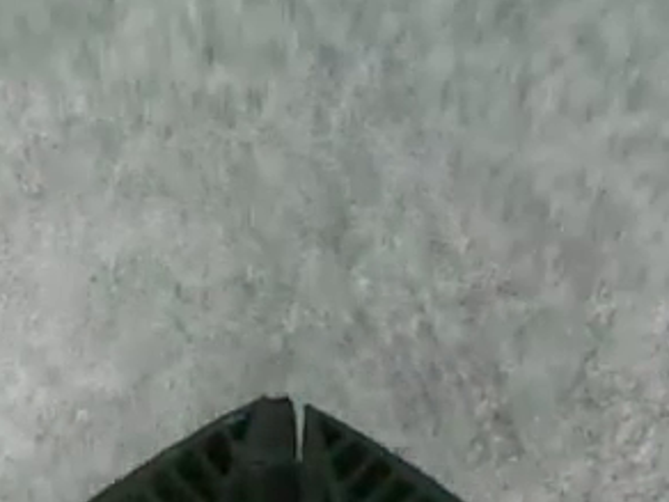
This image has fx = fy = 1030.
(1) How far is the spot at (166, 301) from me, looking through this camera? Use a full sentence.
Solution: From the lens, the spot at (166, 301) is about 22.8 cm away.
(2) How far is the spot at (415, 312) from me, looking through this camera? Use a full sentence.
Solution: From the lens, the spot at (415, 312) is about 22.7 cm away.
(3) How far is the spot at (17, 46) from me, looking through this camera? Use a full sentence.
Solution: From the lens, the spot at (17, 46) is about 21.2 cm away.
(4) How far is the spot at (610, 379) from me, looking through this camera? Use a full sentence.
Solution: From the lens, the spot at (610, 379) is about 23.0 cm away.
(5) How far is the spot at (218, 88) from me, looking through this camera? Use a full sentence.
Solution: From the lens, the spot at (218, 88) is about 21.4 cm away.
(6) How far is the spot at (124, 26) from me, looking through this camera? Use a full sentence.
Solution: From the lens, the spot at (124, 26) is about 21.0 cm away.
